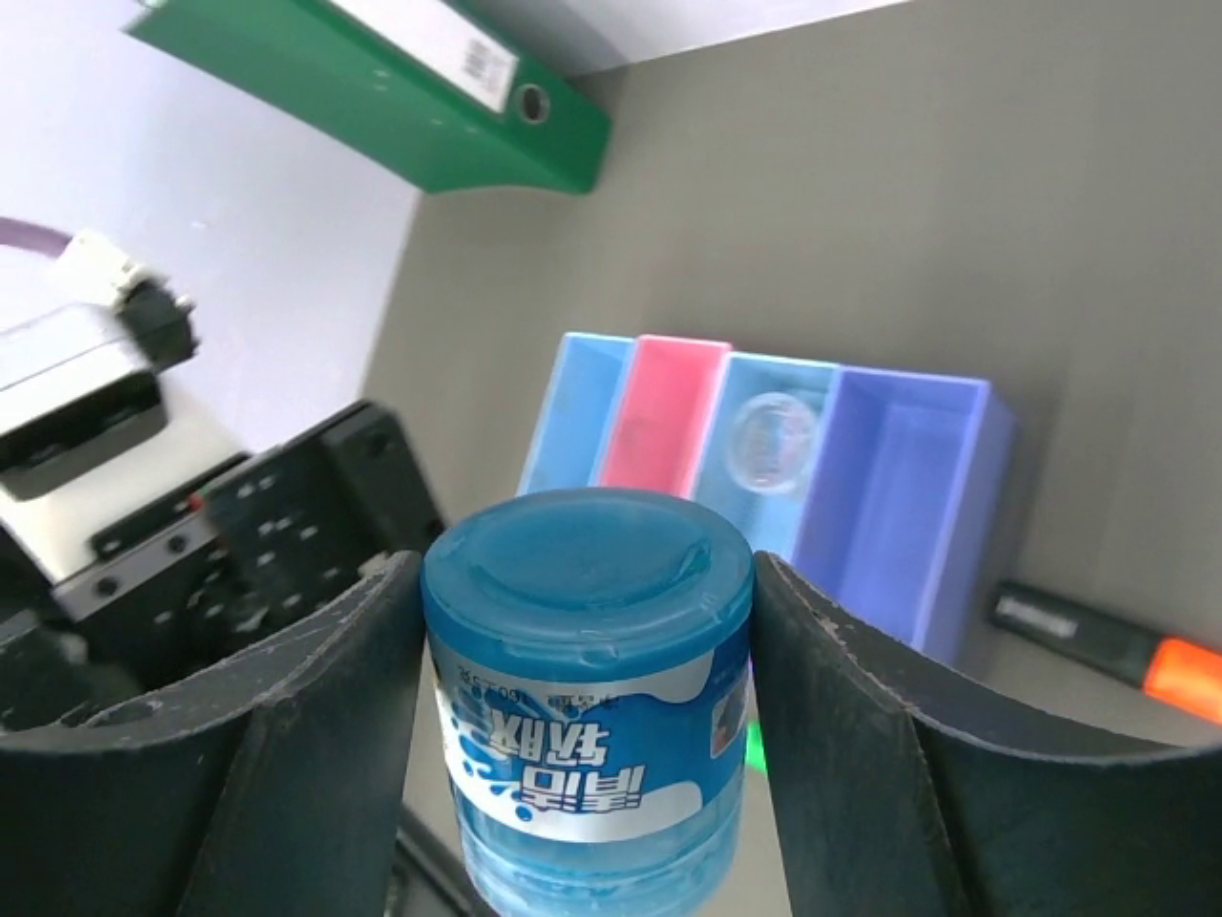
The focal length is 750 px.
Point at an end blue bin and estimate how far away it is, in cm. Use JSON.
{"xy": [913, 457], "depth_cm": 42.8}
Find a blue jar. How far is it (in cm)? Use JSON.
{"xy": [587, 612], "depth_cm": 12.4}
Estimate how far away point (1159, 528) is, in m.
0.347
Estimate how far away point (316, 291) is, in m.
0.888
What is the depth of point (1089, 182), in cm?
39.6
